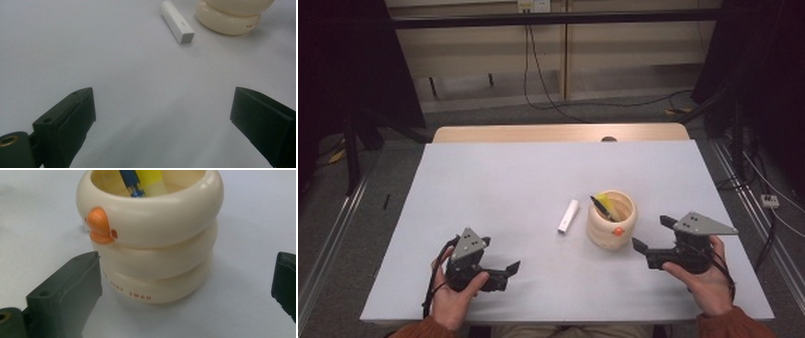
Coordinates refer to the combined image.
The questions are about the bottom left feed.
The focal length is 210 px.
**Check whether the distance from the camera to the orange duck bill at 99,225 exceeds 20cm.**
nope

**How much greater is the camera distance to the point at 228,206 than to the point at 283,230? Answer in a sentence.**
It's 4.1cm farther away.

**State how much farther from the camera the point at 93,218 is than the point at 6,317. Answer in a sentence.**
It's 5.4cm deeper.

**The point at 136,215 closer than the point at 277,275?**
nope

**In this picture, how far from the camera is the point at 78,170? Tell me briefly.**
38.4cm from the camera.

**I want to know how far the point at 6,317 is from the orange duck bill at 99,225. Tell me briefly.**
About 6.5cm.

